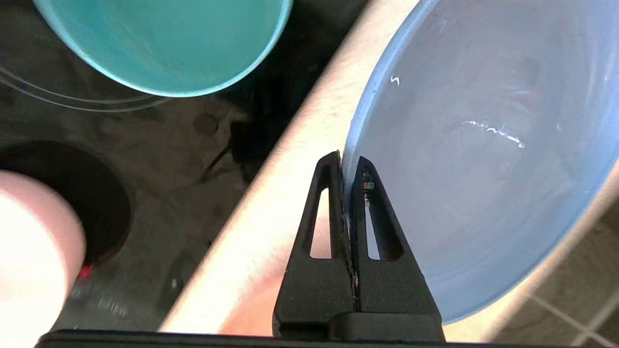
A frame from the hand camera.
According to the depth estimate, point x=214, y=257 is 259 mm from the camera.
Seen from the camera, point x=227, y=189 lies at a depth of 245 mm.
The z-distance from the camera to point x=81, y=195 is 233 mm.
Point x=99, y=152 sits 225 mm from the camera.
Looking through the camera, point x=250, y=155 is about 239 mm away.
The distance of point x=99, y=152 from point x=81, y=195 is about 37 mm.
